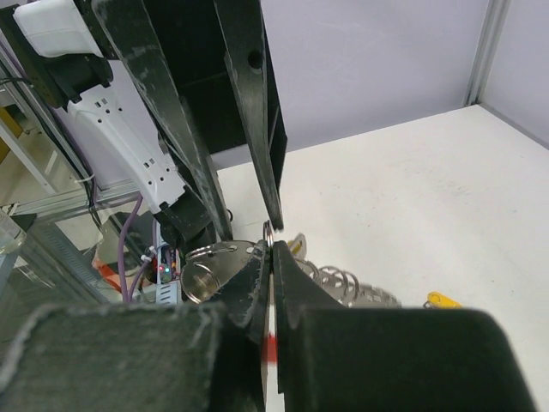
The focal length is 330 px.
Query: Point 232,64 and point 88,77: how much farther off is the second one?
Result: Around 29.9 centimeters.
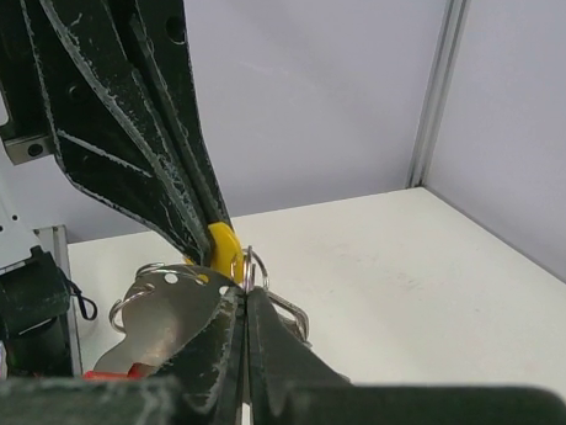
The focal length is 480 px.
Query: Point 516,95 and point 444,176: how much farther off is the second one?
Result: Around 17.4 centimeters.
